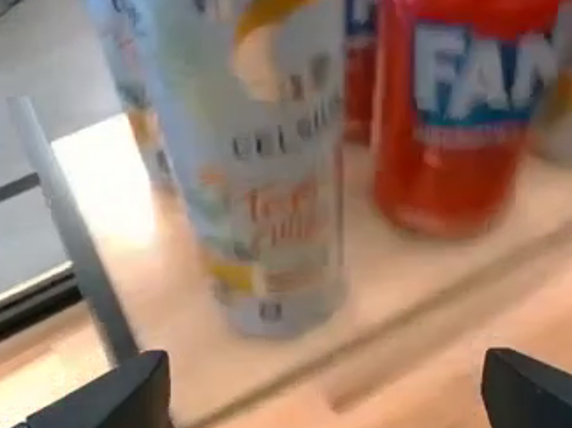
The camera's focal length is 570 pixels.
Question: Suppose this picture is shown in a mirrored, selfie-style preview. Does the pale can at (261,152) appear on the right or left side of the red can at (470,80)?
Answer: Right.

Question: Which would be the incorrect pick if the instruction was 'take the one on the right in this view', the pale can at (261,152) or the red can at (470,80)?
Answer: The pale can.

Question: If paint floods the photo upward from the bottom, does the pale can at (261,152) stay clear of it longer than the red can at (470,80)?
Answer: No.

